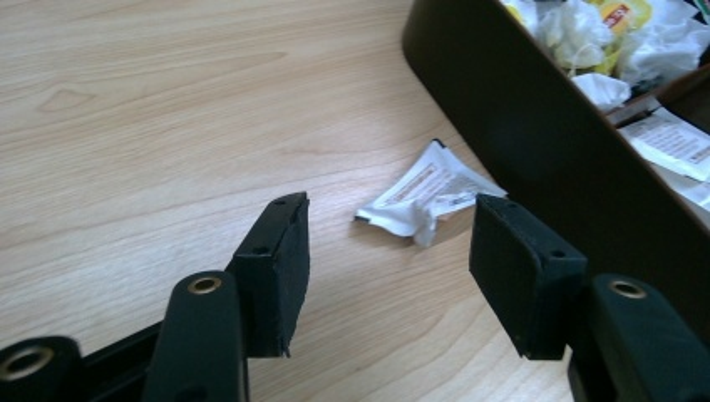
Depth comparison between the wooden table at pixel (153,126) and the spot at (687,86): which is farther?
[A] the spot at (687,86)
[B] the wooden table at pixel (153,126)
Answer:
A
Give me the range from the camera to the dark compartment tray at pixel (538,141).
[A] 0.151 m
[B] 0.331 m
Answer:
A
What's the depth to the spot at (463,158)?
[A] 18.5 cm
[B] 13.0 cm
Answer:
A
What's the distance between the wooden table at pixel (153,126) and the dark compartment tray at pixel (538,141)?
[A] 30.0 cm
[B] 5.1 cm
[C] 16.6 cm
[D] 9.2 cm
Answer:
C
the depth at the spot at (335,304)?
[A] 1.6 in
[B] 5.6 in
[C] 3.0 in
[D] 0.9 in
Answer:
B
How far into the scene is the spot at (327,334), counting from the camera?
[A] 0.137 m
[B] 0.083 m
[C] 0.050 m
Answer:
A
